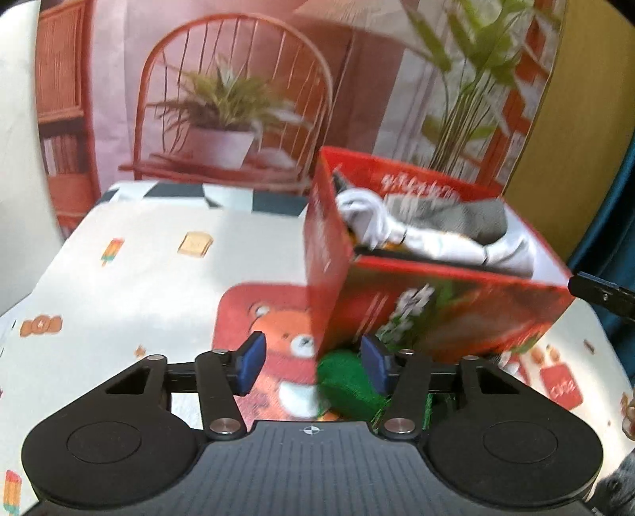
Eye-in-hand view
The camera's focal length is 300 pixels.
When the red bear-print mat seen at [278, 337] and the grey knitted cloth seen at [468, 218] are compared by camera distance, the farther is the grey knitted cloth.
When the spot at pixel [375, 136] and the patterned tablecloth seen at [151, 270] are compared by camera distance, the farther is the spot at pixel [375, 136].
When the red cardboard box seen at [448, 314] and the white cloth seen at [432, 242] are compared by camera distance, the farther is the white cloth.
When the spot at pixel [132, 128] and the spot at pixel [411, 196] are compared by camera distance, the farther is the spot at pixel [132, 128].
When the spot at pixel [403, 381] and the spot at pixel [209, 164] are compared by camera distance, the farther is the spot at pixel [209, 164].
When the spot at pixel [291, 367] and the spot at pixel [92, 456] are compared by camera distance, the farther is the spot at pixel [291, 367].
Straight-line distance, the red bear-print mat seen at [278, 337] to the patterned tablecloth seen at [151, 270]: 0.17 m.
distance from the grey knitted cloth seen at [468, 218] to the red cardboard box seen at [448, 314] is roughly 0.20 m
